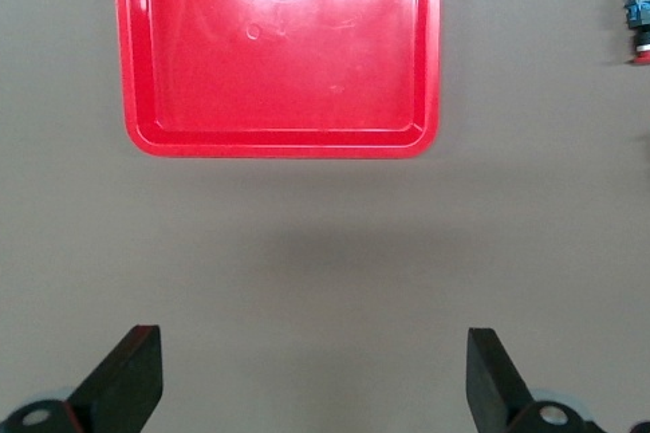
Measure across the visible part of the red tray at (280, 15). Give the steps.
Real span ≈ 32.9 cm
Opposite edges: (119, 28), (438, 24)
Span in the image = sqrt((438 - 119)^2 + (28 - 24)^2) = 319 px
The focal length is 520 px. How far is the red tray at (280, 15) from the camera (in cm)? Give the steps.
Depth = focal length * real span / span in the image = 520 * 32.9 / 319 = 53.6 cm
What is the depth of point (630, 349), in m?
0.61
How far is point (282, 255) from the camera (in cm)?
60.4
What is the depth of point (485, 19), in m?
0.55
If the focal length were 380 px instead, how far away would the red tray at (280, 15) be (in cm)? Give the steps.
Depth = focal length * real span / span in the image = 380 * 32.9 / 319 = 39.2 cm
